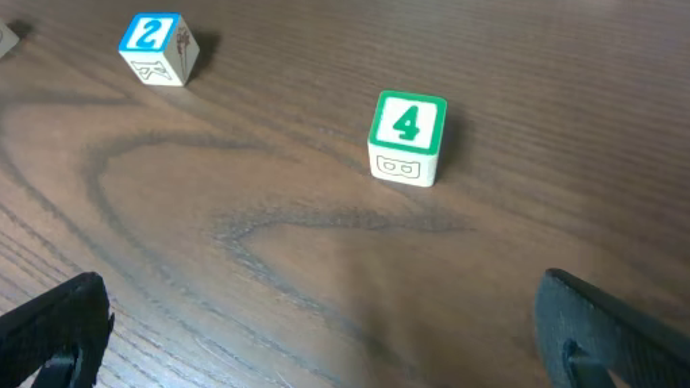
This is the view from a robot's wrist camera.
the block at <407, 129> side relative to gripper (left/right)	Right
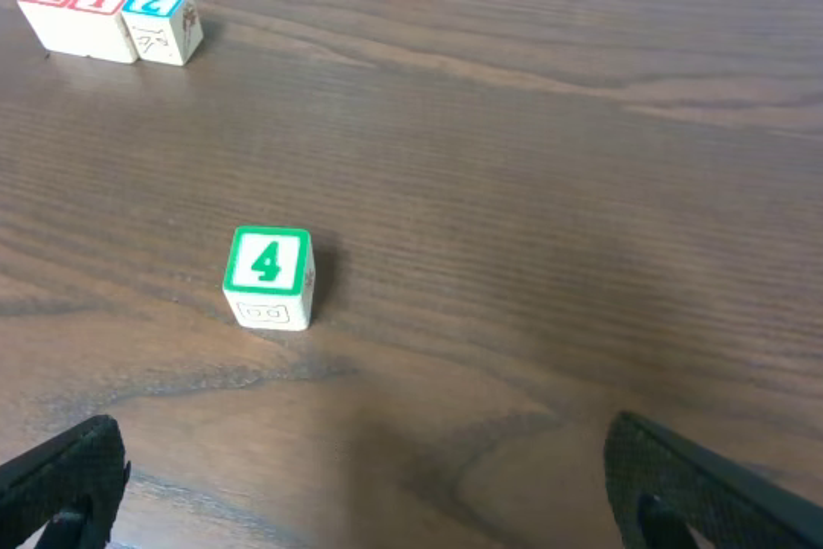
the block at <267, 284> side relative to gripper (left/right)	Left
